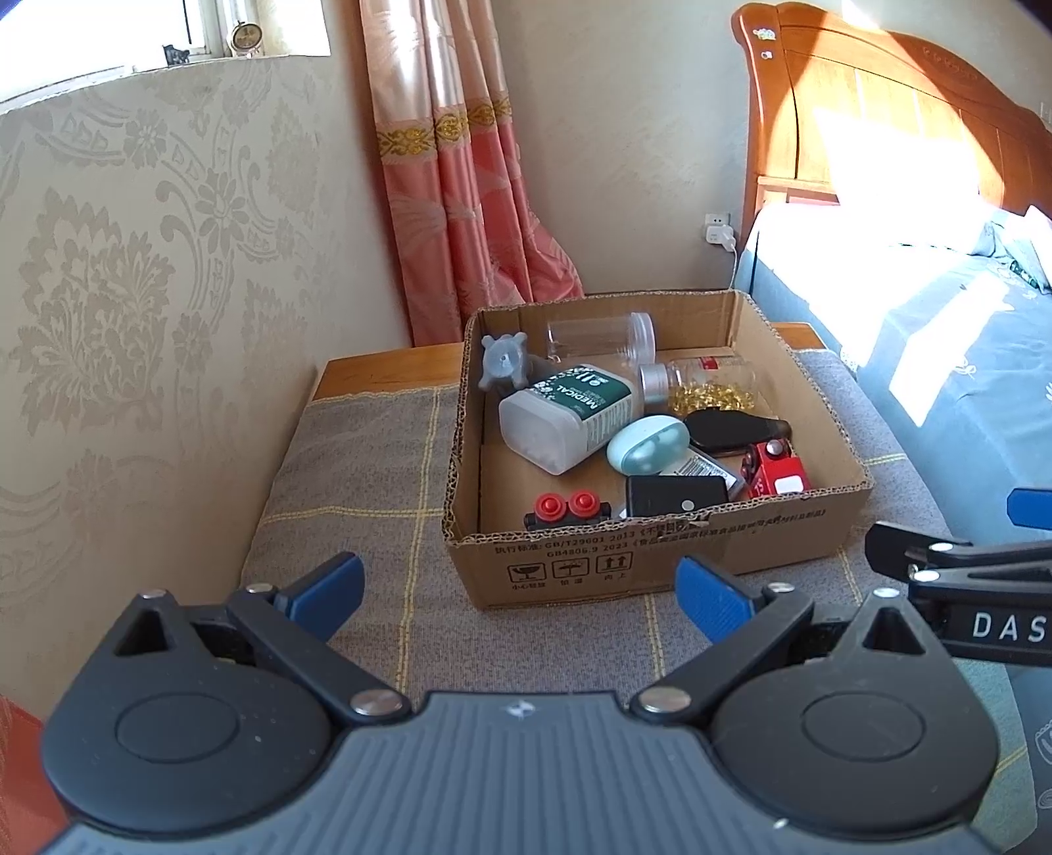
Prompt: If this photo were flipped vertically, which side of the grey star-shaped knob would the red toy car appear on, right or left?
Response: right

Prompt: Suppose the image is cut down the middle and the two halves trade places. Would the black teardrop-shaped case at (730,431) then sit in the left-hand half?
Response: yes

